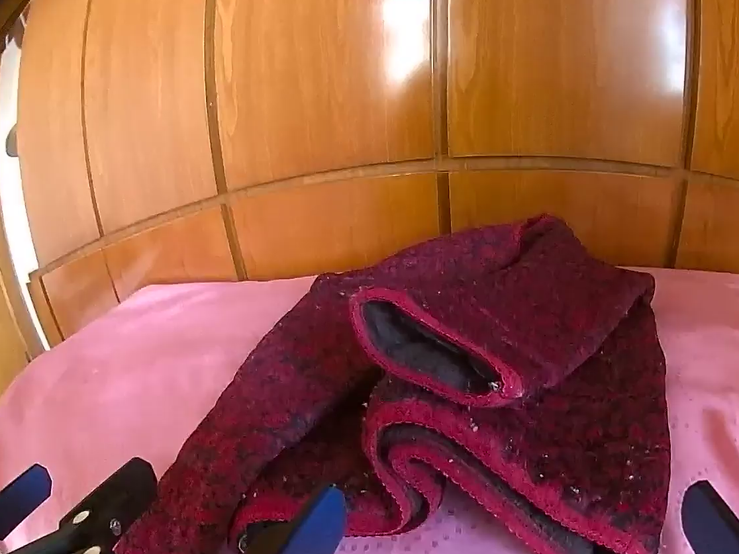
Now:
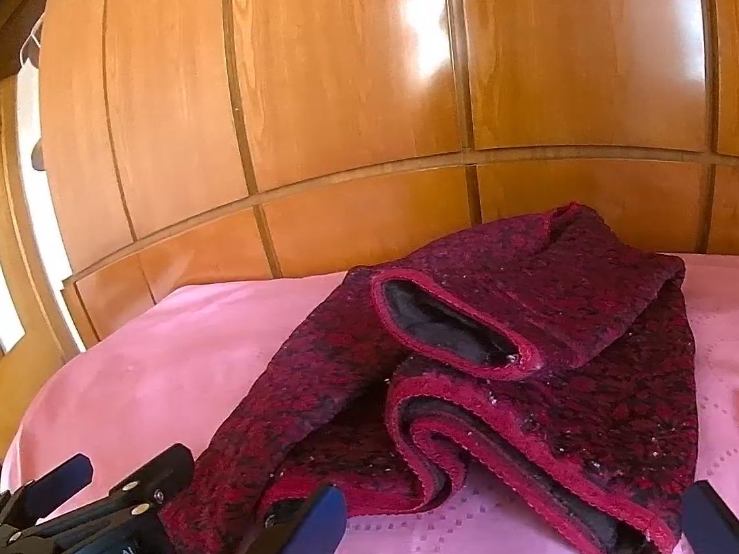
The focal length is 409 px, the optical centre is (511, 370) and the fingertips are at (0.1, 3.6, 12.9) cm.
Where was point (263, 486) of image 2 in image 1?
[236, 508]
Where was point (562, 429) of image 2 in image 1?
[540, 453]
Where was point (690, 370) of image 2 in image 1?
[662, 391]
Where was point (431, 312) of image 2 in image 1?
[407, 332]
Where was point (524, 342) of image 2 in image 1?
[505, 368]
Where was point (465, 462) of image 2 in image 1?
[441, 485]
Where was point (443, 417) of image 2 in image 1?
[424, 444]
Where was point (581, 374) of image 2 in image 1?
[554, 394]
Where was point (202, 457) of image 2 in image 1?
[170, 472]
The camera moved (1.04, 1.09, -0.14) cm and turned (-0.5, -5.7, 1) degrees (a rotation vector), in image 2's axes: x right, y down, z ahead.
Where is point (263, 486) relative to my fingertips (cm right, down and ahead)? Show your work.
Same point in image 1: (236, 508)
Lens distortion: too large to triangulate
Estimated depth ≈ 21.3 cm
Right of the camera ≈ -15.4 cm
Down from the camera ≈ 7.2 cm
From the fingertips = (right, down, depth) − fingertips = (-15.4, 7.2, 21.3) − (0.1, 3.6, 12.9) = (-15.5, 3.6, 8.4) cm
Would closing now pinch that exact spot? no
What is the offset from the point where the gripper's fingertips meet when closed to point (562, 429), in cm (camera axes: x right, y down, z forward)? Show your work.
Same point in image 1: (540, 453)
Lens distortion: small
Corrected for the turn = (540, 453) rotated by (0.5, 5.7, -1) degrees = (583, 449)
Shift in x = 583 − 562 = 21 px
Pixels from centre = 583 − 511 = 72 px
Depth = (focal length × move right − pixels from centre × move ahead) / shift = (409 × 1.04 − 72 × (-0.14)) / 21 = (425.36 − (-10.08)) / 21 = 435.44 / 21 = 20.7 cm
Right of the camera = (x − centre x) × depth / focal length = (562 − 511) × 20.7 / 409 = 2.6 cm
Down from the camera = (y − centre y) × depth / focal length = (429 − 370) × 20.7 / 409 = 3.0 cm
From the fingertips = (right, down, depth) − fingertips = (2.6, 3.0, 20.7) − (0.1, 3.6, 12.9) = (2.5, -0.6, 7.8) cm
Would closing now pinch that exact spot? no
